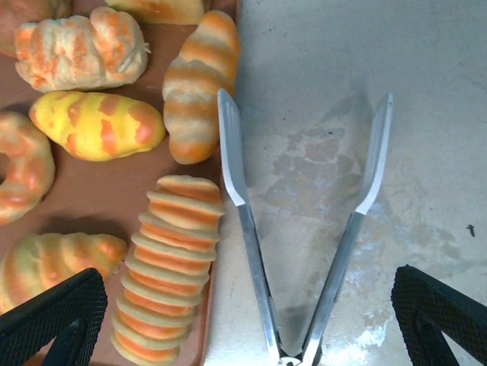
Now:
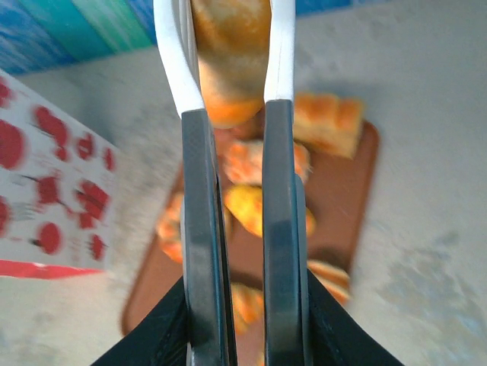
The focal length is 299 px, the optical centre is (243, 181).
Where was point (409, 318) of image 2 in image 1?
[303, 220]
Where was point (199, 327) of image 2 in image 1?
on the gripper
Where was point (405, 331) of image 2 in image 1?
[300, 237]
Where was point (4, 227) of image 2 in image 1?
out of view
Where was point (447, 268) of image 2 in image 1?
[342, 147]
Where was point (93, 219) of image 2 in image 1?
out of view
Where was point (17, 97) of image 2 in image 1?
out of view
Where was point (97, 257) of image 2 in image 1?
out of view
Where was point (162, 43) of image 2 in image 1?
out of view
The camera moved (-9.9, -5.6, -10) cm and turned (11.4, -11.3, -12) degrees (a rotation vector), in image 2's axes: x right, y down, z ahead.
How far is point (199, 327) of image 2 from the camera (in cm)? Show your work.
Match in image 1: it moves with the camera, so can't triangulate
Estimated depth ≈ 7.1 cm
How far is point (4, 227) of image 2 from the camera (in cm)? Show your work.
Match in image 1: out of view, so can't triangulate
Estimated depth ≈ 31.7 cm
